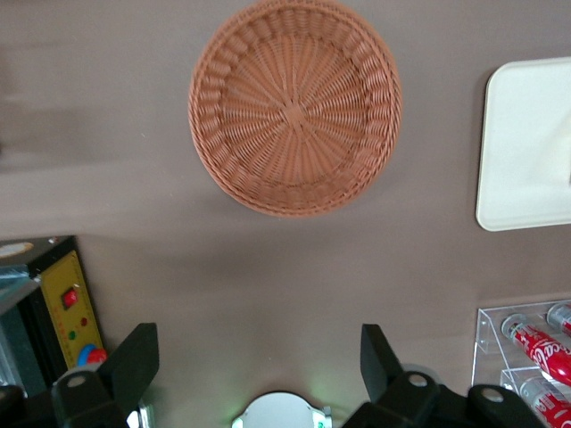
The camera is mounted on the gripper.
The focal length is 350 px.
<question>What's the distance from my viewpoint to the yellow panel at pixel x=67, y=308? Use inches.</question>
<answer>20.8 in</answer>
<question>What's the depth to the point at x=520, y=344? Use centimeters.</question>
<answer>61.8 cm</answer>
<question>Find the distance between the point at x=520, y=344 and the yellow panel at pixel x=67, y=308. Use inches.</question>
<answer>30.2 in</answer>
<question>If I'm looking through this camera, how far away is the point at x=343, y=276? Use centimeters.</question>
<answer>61.4 cm</answer>
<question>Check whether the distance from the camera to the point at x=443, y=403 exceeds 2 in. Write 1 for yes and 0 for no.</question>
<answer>1</answer>
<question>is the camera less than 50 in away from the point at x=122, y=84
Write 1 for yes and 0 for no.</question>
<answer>1</answer>
